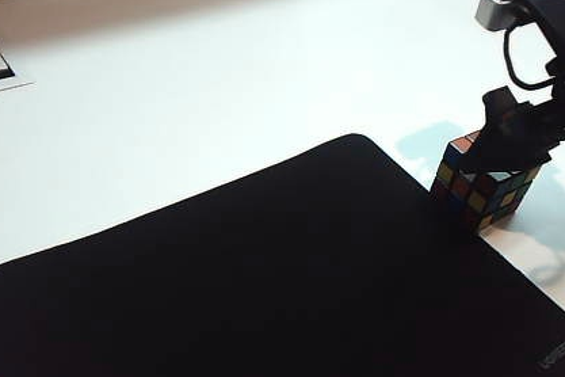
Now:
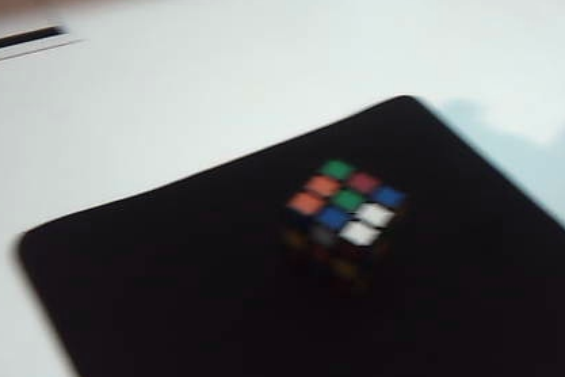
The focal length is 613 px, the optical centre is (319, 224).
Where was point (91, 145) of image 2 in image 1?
[34, 190]
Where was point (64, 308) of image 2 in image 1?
out of view
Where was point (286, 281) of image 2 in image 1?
[229, 326]
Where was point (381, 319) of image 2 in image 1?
[323, 363]
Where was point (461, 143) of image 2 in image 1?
[407, 183]
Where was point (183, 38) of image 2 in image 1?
[133, 80]
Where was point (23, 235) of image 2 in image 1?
out of view
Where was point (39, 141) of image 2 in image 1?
out of view
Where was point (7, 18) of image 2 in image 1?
out of view
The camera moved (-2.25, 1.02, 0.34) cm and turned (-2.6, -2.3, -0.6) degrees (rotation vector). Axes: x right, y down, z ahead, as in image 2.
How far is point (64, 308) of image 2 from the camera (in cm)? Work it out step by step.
Match in image 1: out of view, so can't triangulate
Depth ≈ 38.1 cm
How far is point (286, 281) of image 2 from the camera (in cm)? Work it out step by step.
Match in image 1: (229, 326)
Lens distortion: small
Without the rotation = (229, 326) rotated by (2.6, 2.3, 0.6) degrees = (254, 296)
Parallax in x = 254 − 286 = -32 px
Pixels from centre = 254 − 319 = -65 px
Depth = (focal length × move right − pixels from centre × move ahead) ÷ parallax = (613 × (-2.25) − (-65) × 0.34) ÷ (-32) = (-1379.25 − (-22.1)) ÷ (-32) = -1357.15 ÷ (-32) = 42.4 cm
